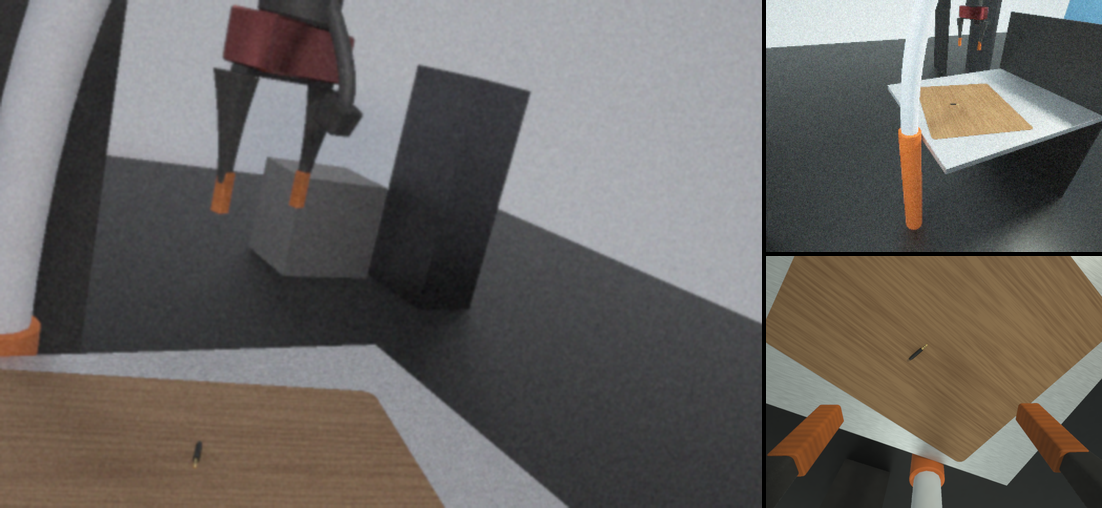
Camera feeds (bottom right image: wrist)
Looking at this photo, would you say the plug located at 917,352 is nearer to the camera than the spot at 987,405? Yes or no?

yes

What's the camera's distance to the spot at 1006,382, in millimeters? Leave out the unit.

389

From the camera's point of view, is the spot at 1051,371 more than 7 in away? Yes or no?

yes

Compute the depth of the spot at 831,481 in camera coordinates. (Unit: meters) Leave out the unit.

1.336

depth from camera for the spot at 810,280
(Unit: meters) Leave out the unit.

0.309

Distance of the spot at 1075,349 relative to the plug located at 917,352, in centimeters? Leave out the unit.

30.7

